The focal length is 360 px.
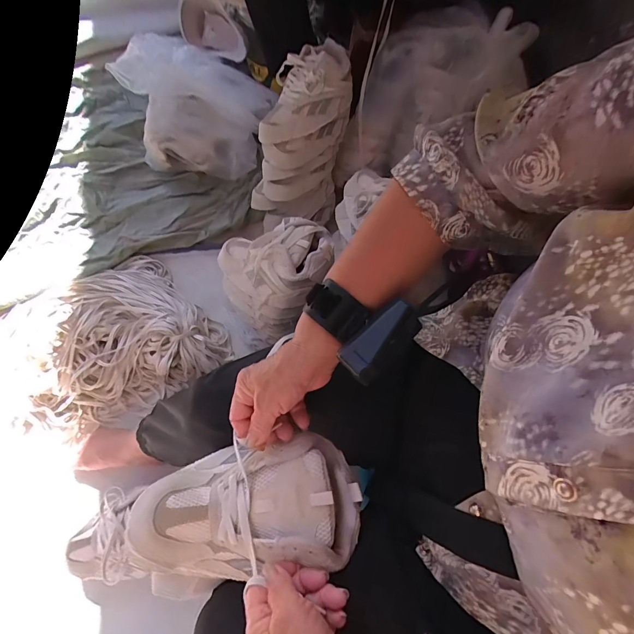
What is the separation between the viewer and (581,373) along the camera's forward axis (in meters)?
0.182

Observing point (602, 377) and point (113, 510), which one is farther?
point (113, 510)

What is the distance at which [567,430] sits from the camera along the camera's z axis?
0.599ft

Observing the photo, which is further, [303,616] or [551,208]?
[303,616]

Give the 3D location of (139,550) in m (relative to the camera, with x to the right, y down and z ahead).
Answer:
(-0.163, 0.214, 0.333)

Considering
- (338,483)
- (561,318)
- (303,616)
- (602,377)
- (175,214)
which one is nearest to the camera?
(602,377)

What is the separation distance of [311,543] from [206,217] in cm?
79.6

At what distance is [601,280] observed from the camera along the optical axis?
187 mm

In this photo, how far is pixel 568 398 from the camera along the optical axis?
7.23 inches

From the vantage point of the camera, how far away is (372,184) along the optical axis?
0.607 m

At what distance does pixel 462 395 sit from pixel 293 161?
63.9 cm

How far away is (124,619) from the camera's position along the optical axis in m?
0.653

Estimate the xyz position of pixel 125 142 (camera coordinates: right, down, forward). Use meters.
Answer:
(-0.544, -0.496, 1.030)

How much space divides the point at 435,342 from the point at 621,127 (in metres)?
0.207

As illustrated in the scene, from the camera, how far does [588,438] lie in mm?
170

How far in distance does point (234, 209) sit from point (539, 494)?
0.871 m

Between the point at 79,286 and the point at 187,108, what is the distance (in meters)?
0.514

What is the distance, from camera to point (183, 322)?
0.754 m

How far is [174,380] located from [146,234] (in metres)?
0.400

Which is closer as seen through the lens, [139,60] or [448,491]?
[448,491]

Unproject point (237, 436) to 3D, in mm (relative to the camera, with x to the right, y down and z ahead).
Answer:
(-78, 116, 351)

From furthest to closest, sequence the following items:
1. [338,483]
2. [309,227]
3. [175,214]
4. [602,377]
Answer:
[175,214], [309,227], [338,483], [602,377]

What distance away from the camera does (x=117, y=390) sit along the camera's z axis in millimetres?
747
